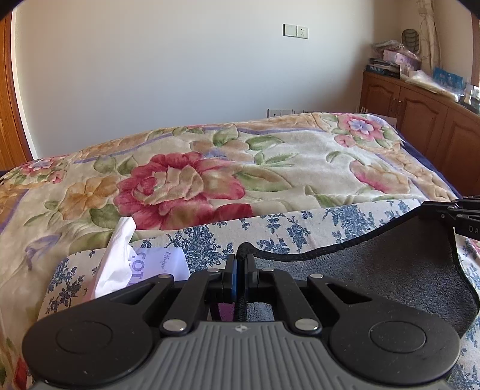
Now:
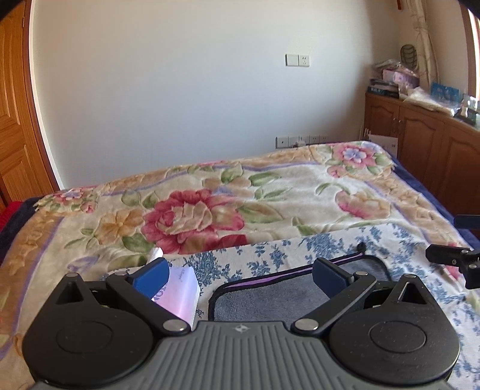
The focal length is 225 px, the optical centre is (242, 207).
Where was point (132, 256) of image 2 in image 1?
[100, 233]
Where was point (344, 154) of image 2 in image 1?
[351, 124]
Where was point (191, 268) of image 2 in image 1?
[179, 249]
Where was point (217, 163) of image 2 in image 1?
[208, 125]
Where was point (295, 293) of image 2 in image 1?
hidden
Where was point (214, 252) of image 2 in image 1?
[209, 227]
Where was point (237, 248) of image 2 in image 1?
[242, 221]
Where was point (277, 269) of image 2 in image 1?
[300, 250]
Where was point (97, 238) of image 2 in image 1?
[62, 212]
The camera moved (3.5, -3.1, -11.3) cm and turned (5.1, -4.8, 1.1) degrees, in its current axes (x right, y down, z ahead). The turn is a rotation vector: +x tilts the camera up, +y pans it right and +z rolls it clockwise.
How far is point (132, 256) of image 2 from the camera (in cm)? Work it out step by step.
In image 1: (100, 233)
Lens distortion: too large to triangulate
Estimated depth ≈ 42.3 cm
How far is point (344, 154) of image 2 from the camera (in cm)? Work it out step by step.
In image 1: (351, 124)
Lens distortion: too large to triangulate
Estimated depth ≈ 76.6 cm
